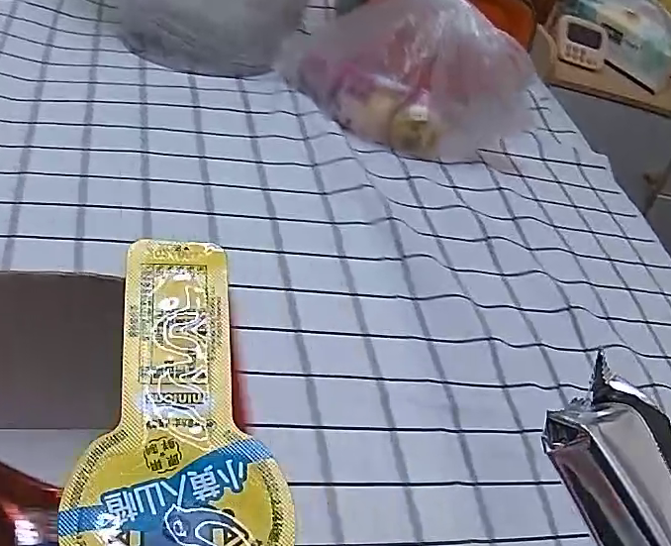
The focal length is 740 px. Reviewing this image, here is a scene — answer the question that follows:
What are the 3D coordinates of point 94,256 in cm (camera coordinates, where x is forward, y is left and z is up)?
(47.6, 15.9, 1.3)

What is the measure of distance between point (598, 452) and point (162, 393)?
0.107 metres

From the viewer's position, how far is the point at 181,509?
0.142m

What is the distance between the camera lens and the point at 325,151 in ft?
2.108

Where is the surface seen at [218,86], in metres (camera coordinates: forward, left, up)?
(0.691, 0.106, 0.180)

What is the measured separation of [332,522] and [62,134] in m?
0.385

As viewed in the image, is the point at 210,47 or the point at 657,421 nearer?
the point at 657,421

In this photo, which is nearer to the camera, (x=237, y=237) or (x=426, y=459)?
(x=426, y=459)

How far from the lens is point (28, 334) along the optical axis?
0.321 metres

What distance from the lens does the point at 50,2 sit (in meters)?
0.732

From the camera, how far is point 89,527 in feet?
0.445

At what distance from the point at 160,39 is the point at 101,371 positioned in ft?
1.481

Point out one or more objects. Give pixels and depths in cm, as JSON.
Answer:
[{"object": "grid-patterned cloth", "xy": [383, 259], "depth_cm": 55.5}, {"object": "cluttered side cabinet", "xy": [660, 31], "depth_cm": 97.6}, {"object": "yellow cartoon snack pouch", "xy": [175, 526], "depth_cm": 13.9}]

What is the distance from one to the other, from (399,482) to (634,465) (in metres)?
0.249

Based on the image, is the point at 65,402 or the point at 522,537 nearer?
the point at 65,402

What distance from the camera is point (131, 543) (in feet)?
0.445

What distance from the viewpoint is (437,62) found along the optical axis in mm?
643

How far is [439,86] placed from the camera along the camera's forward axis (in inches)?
25.75
